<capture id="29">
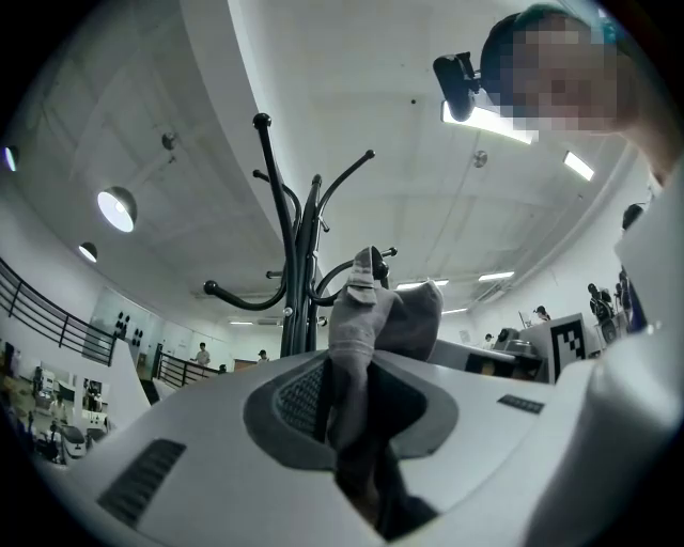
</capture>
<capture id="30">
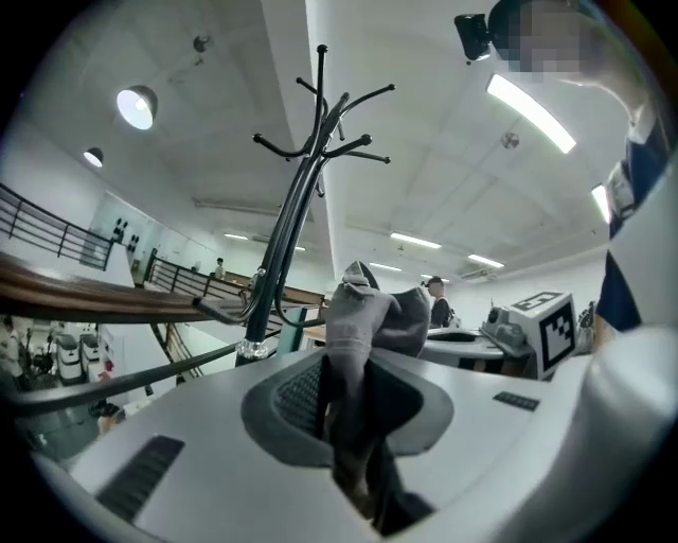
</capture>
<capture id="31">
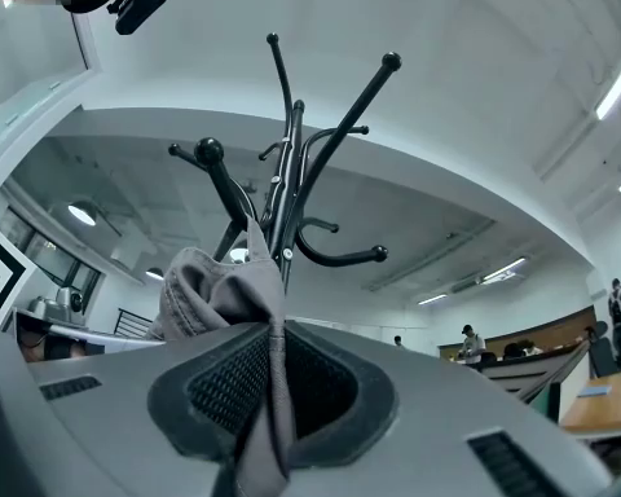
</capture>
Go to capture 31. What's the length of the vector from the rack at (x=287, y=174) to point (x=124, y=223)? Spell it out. four hundred forty-two centimetres
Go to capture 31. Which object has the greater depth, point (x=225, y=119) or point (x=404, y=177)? point (x=404, y=177)
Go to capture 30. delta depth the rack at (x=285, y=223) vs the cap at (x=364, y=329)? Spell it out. seventeen centimetres
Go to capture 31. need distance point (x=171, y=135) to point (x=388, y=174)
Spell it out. one hundred twenty-seven centimetres
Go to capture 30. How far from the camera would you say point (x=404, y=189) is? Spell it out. two hundred ninety-four centimetres
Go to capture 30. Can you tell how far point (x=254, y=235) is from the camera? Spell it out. five hundred forty-seven centimetres
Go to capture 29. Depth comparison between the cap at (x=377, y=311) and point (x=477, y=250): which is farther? point (x=477, y=250)
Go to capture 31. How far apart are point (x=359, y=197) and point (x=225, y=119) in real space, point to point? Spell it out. two hundred sixty-eight centimetres
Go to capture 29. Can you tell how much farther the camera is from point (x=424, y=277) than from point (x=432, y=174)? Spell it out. two hundred twenty-nine centimetres
